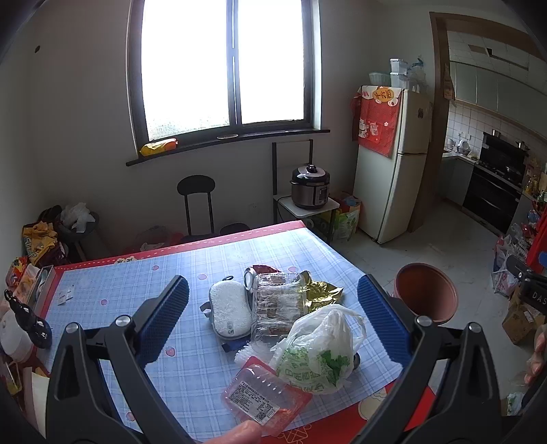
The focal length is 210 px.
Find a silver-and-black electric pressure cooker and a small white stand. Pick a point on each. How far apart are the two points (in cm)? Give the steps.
Silver-and-black electric pressure cooker: pixel (310, 186), depth ~ 137.1 cm
Small white stand: pixel (309, 213), depth ~ 144.4 cm
Difference in the image plane ~ 17.4 cm
Depth difference = 144.4 - 137.1 = 7.3 cm
Distance = sqrt(difference in the image plane**2 + depth difference**2) = sqrt(17.4**2 + 7.3**2) = 18.9 cm
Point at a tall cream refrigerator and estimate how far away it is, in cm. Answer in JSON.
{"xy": [393, 164], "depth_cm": 140.1}
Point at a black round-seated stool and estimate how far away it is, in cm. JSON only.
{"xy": [196, 186], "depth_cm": 120.9}
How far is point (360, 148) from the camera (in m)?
1.679
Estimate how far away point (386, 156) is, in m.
1.448
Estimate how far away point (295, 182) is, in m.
1.420
